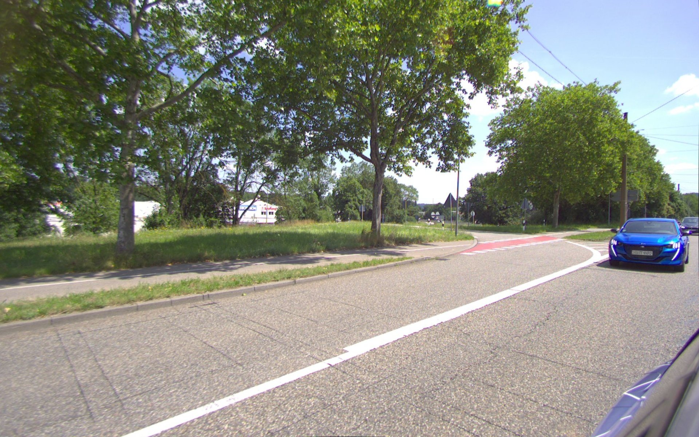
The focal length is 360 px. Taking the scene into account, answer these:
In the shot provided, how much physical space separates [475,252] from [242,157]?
36.0 ft

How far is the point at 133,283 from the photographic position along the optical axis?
21.7ft

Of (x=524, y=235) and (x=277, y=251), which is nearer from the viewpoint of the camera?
(x=277, y=251)

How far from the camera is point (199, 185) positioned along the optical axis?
4185 cm

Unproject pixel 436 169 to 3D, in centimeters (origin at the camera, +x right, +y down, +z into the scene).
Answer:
(513, -242, 2023)

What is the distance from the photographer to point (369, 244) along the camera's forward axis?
1528 centimetres

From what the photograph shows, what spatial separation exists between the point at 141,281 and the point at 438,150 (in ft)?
55.6

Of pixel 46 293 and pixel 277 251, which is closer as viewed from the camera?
pixel 46 293

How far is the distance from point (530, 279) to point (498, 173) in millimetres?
37686

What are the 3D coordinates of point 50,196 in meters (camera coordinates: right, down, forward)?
(-17.61, -1.03, 21.61)

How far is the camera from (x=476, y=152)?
1980 centimetres

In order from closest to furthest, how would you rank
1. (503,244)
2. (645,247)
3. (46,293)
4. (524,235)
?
(46,293)
(645,247)
(503,244)
(524,235)

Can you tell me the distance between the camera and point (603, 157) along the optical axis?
32.2 meters

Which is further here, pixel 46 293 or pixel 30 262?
pixel 30 262

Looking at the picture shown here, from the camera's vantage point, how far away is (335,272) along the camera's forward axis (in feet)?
28.1

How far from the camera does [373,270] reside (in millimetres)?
9638

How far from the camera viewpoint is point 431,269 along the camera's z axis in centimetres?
977

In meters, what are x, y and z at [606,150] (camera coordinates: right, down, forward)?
(22.77, -5.31, 31.45)

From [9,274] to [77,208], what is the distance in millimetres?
18922

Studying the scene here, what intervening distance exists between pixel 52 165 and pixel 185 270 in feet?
59.3

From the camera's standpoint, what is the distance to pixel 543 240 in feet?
70.1

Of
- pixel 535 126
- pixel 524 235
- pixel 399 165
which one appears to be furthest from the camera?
pixel 535 126

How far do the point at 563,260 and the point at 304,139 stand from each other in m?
12.7
